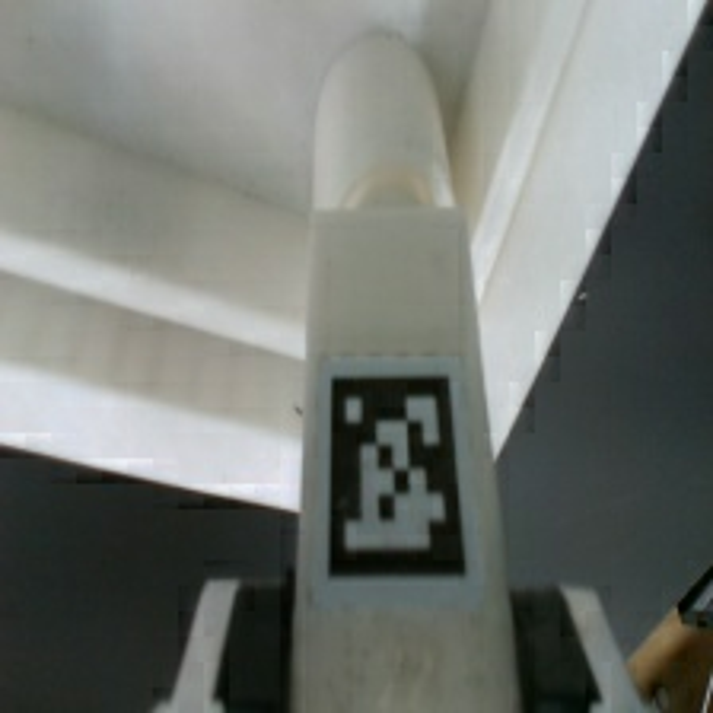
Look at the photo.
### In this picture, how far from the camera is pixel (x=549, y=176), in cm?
10.7 cm.

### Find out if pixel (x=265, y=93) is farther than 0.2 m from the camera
No.

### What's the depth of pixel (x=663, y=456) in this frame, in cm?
20.0 cm.

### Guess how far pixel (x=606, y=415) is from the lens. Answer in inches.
7.4 in.

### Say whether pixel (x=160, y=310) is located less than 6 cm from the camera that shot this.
No.

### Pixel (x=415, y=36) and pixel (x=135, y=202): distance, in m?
0.073 m.

